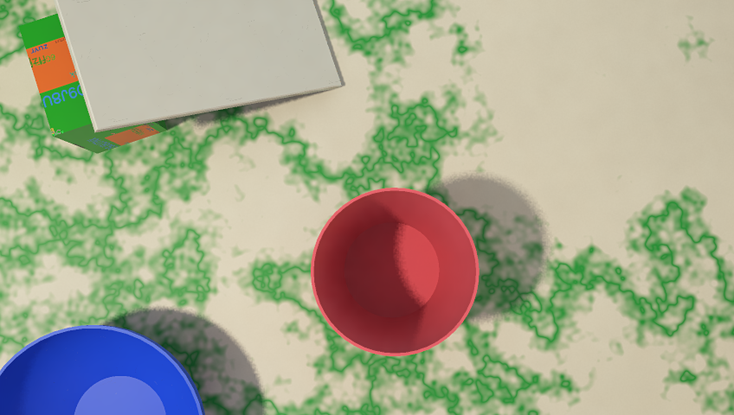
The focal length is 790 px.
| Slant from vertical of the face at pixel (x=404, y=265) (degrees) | 90° |
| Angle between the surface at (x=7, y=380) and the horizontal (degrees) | 77° |
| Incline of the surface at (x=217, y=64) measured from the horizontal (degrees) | 32° |
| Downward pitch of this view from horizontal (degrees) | 86° |
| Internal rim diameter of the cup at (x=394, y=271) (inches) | 2.4 inches |
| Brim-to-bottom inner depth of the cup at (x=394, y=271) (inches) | 2.5 inches |
